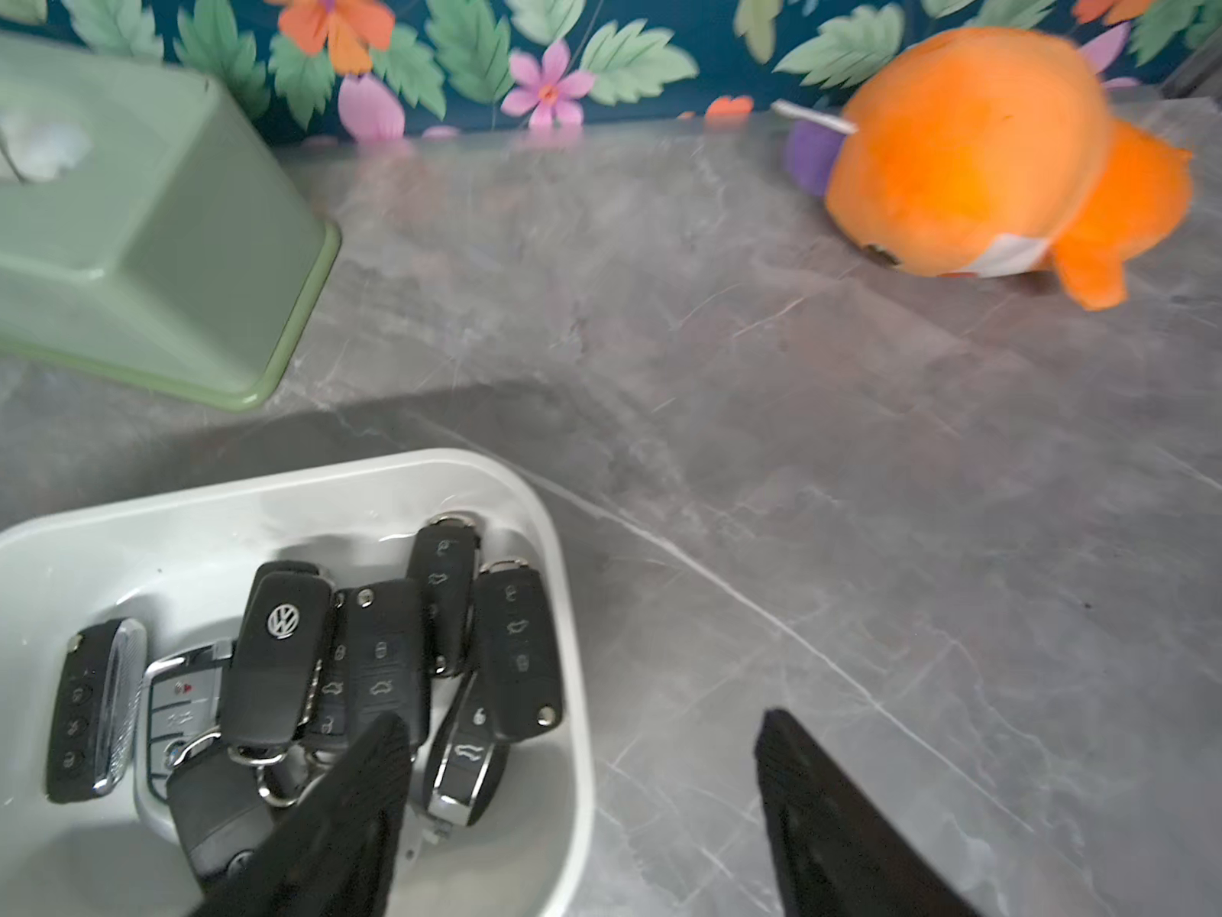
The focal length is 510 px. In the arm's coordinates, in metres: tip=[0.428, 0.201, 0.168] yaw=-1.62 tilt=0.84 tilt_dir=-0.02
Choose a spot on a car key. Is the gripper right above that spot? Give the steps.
Car key: at (516, 654)
Where the gripper would land: (576, 706)
Error right in the image ≈ -0.025 m
Error up in the image ≈ 0.016 m
Image right, in the arm's axes = (cos(yaw), sin(yaw)) = (cos(-1.62), sin(-1.62)) = (-0.049, -0.999)
Image up, in the arm's axes = (-sin(yaw), cos(yaw)) = (0.999, -0.049)
Move = error right · image right + error up · image up = -0.025 · (-0.049, -0.999) + 0.016 · (0.999, -0.049) = (0.017, 0.024) m
New position = tip + move = (0.428, 0.201) + (0.017, 0.024) = (0.445, 0.225) m
Distance to move = √(0.017² + 0.024²) = 0.029 m
Lined up (within 0.02 m)? 0.029 ≥ 0.02, so no
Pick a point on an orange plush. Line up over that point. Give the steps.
Orange plush: at (990, 173)
Where the gripper would land: (576, 706)
Error right in the image ≈ 0.184 m
Error up in the image ≈ 0.205 m
Image right, in the arm's axes = (cos(yaw), sin(yaw)) = (cos(-1.62), sin(-1.62)) = (-0.049, -0.999)
Image up, in the arm's axes = (-sin(yaw), cos(yaw)) = (0.999, -0.049)
Move = error right · image right + error up · image up = 0.184 · (-0.049, -0.999) + 0.205 · (0.999, -0.049) = (0.196, -0.194) m
New position = tip + move = (0.428, 0.201) + (0.196, -0.194) = (0.624, 0.007) m
Distance to move = √(0.196² + (-0.194)²) = 0.276 m
Already lined up (within 0.02 m)? 0.276 ≥ 0.02, so no
